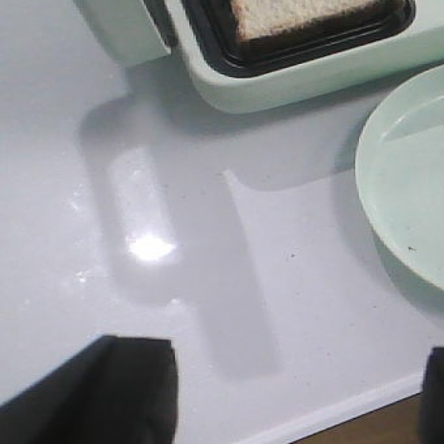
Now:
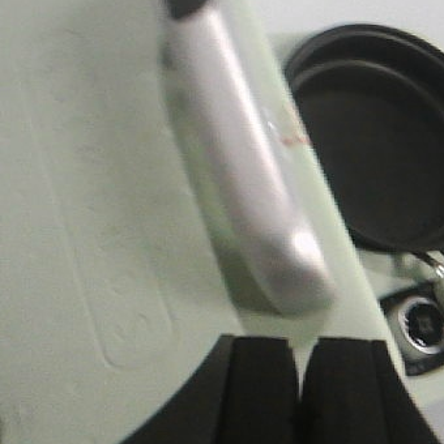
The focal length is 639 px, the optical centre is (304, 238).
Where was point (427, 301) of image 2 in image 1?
out of view
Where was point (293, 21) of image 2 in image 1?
out of view
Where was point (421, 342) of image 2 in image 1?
out of view
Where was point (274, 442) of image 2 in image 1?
on the gripper
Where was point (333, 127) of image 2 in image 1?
out of view
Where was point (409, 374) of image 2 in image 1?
out of view
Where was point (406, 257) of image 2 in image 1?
out of view
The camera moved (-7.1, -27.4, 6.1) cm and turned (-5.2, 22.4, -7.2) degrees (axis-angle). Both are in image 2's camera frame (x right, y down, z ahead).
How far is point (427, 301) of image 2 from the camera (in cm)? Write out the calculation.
Same point in image 1: out of view, so can't triangulate
Depth by eye: about 35.8 cm
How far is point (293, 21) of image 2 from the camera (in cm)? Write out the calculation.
Same point in image 1: out of view, so can't triangulate
Depth by eye: about 52.2 cm
